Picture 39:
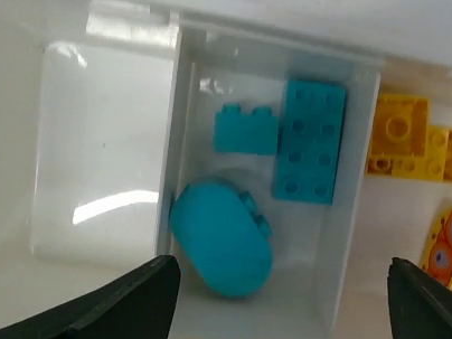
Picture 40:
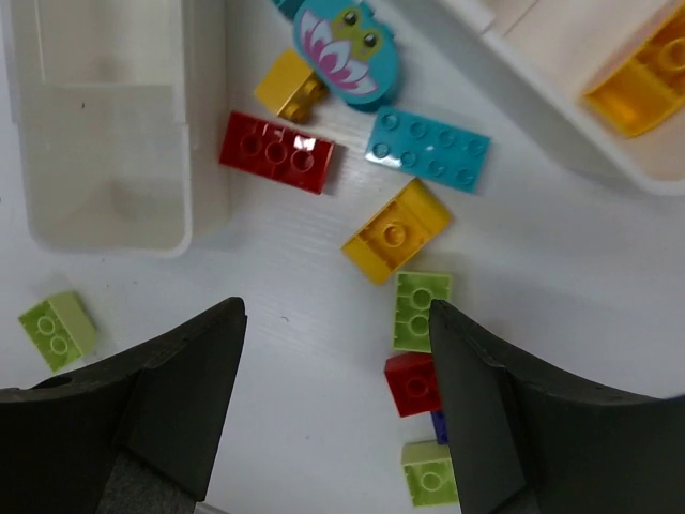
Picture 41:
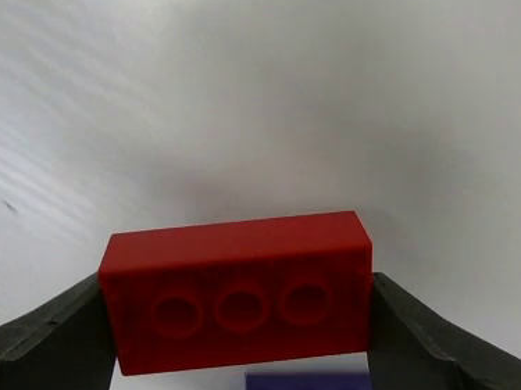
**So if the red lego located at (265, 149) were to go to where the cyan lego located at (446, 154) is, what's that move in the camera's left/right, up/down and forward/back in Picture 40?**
right by 4.0 in / down by 0.2 in / back by 0.5 in

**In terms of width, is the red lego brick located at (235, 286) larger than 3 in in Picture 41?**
nope

